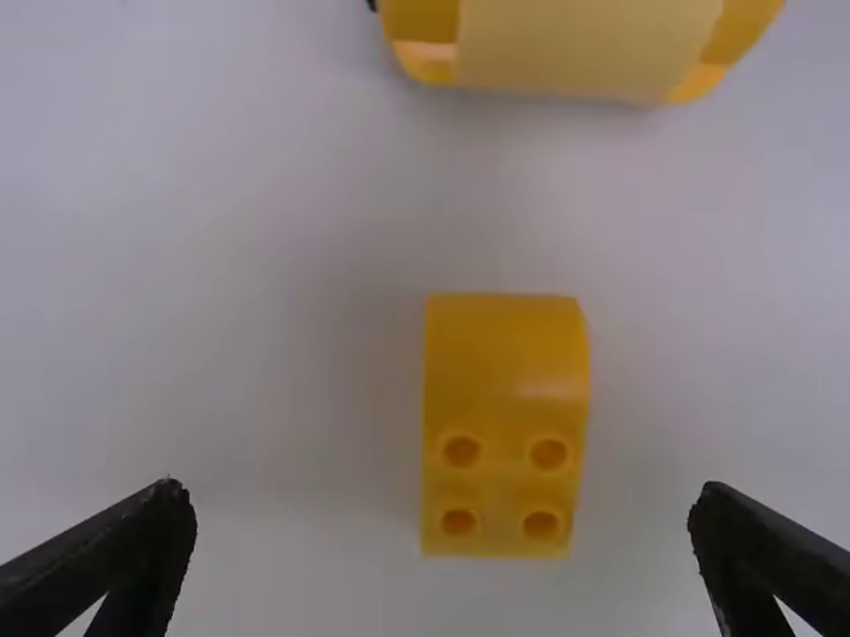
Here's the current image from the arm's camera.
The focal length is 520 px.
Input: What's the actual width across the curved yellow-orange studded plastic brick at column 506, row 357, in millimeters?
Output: About 30 mm, judging by the image.
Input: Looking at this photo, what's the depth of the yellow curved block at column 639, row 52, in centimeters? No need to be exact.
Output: It's roughly 7 cm from the lens.
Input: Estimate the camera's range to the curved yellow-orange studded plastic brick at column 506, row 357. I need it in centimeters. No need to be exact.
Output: 10 cm, roughly.
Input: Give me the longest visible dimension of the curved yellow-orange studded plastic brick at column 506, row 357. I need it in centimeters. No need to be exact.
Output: Probably 5 cm.
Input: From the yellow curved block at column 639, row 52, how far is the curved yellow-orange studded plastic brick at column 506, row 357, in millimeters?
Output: Best guess: 52 mm.
